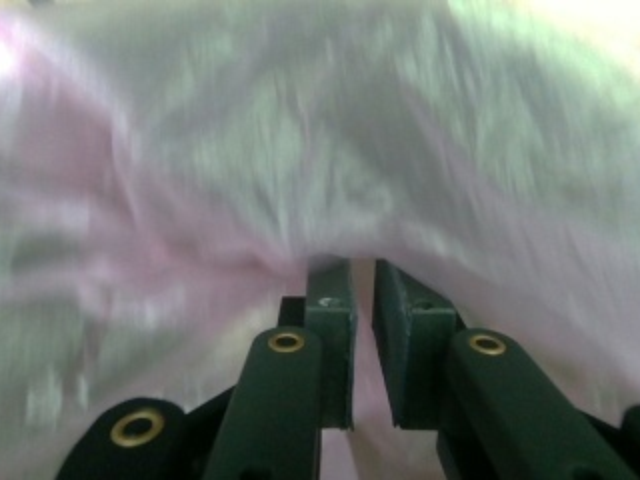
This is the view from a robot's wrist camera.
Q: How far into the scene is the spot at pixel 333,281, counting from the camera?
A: Roughly 9.7 cm.
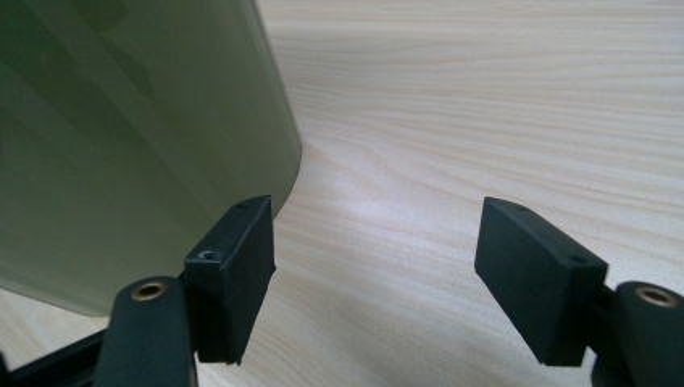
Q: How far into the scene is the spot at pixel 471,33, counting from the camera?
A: Roughly 24.0 cm.
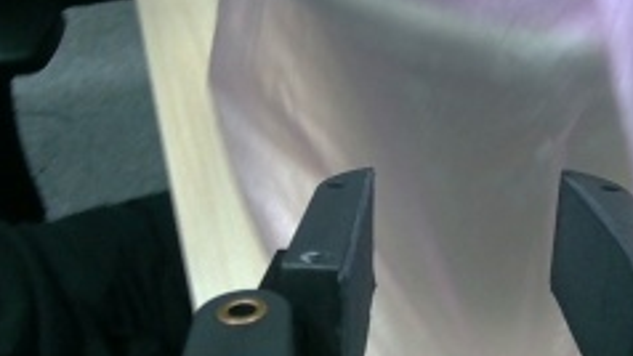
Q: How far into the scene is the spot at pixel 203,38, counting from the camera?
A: Roughly 45.8 cm.
